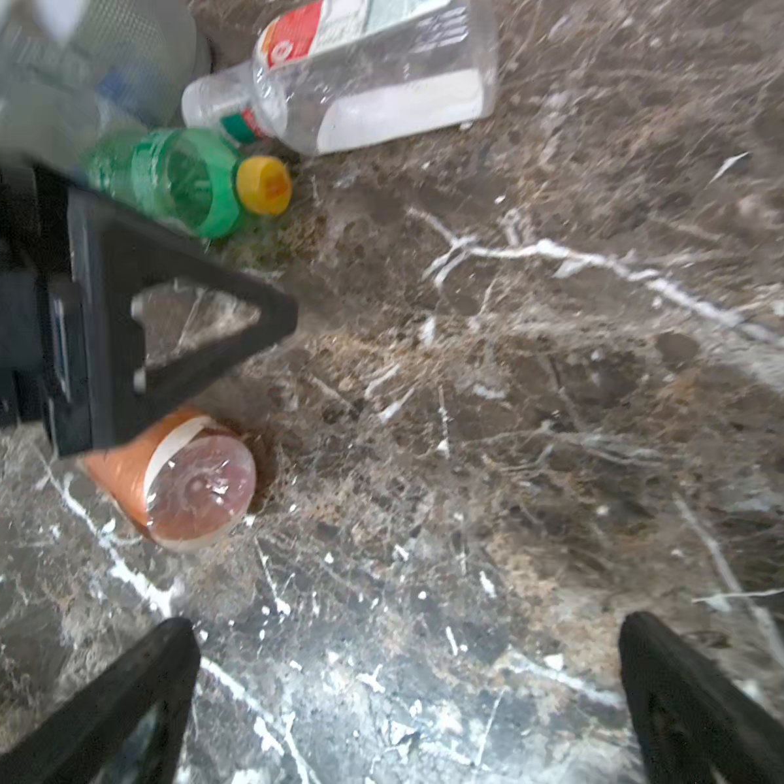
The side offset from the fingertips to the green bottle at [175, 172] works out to 142 millimeters left.
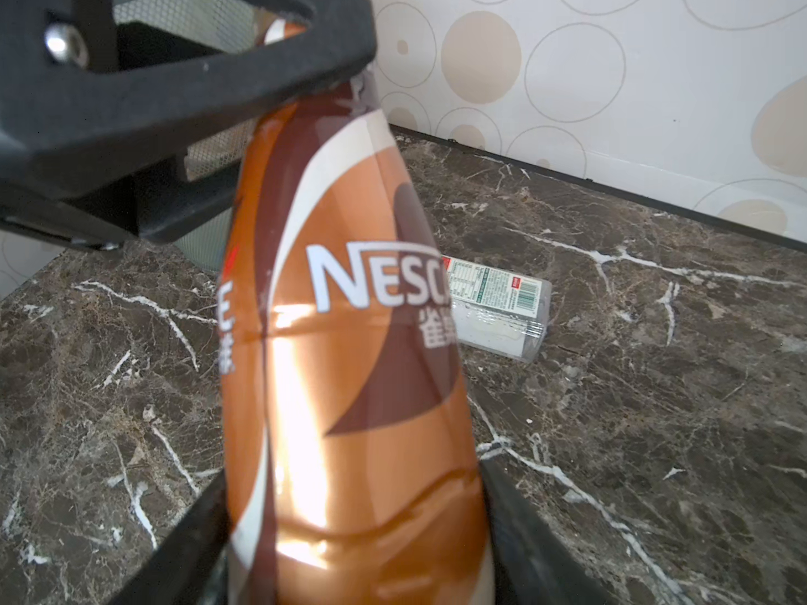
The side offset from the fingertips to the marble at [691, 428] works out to 262 millimeters right.
